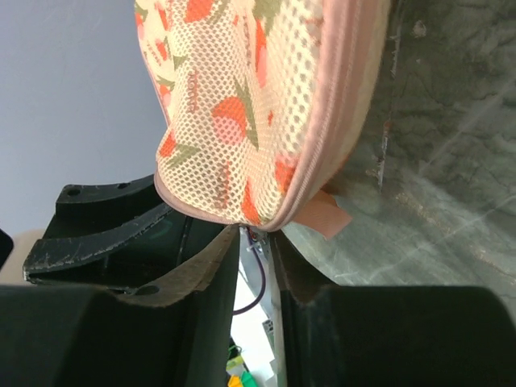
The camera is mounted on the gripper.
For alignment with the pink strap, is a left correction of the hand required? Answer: no
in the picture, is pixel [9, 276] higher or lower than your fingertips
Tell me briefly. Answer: In the picture, pixel [9, 276] appears lower than the fingertips.
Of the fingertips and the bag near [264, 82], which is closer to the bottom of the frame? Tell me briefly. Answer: The fingertips are closer to the bottom edge than the bag near [264, 82].
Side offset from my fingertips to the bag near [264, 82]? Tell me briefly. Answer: From here, 0.5 centimeters right.
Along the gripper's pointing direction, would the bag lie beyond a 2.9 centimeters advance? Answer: no
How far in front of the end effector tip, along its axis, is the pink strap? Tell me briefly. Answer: Around 2.7 centimeters to go.
